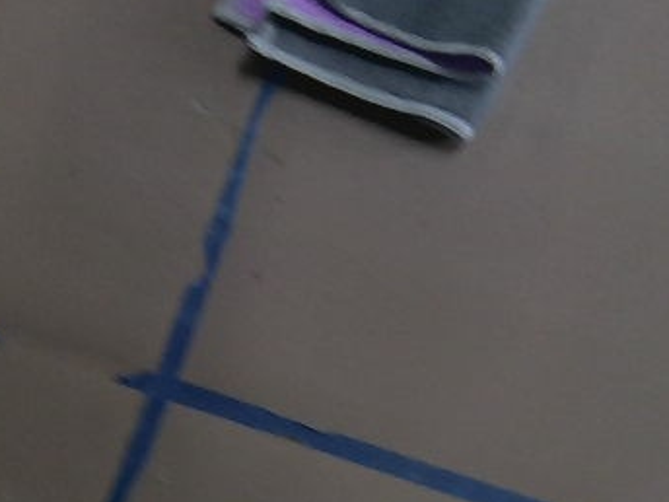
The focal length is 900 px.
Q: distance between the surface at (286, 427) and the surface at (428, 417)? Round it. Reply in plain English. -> From the surface at (286, 427) to the surface at (428, 417) it is 6 cm.
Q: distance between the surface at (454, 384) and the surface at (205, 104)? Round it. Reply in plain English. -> From the surface at (454, 384) to the surface at (205, 104) it is 16 cm.
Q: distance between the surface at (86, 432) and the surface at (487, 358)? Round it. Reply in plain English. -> From the surface at (86, 432) to the surface at (487, 358) it is 17 cm.
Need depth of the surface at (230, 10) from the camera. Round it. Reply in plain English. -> Relative to the camera, the surface at (230, 10) sits at a depth of 39 cm.
